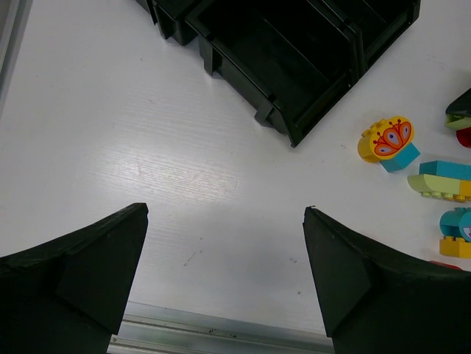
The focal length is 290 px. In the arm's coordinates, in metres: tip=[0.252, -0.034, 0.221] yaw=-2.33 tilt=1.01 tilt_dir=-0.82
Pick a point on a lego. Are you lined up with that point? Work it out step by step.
Lego: pixel (438, 187)
Spot straight below the gripper: (215, 214)
Gap right in the picture ≈ 0.271 m
Gap up in the picture ≈ 0.034 m
Picture right, in the arm's axes = (cos(yaw), sin(yaw)) = (cos(-2.33), sin(-2.33)) = (-0.688, -0.725)
Picture up, in the arm's axes = (-sin(yaw), cos(yaw)) = (0.725, -0.688)
Move = gap right × picture right + gap up × picture up = 0.271 × (-0.688, -0.725) + 0.034 × (0.725, -0.688) = (-0.162, -0.220) m
Target = tip + move = (0.252, -0.034) + (-0.162, -0.220) = (0.090, -0.254) m
Distance to move = √((-0.162)² + (-0.220)²) = 0.273 m
Lined up (within 0.02 m)? 0.273 ≥ 0.02, so no
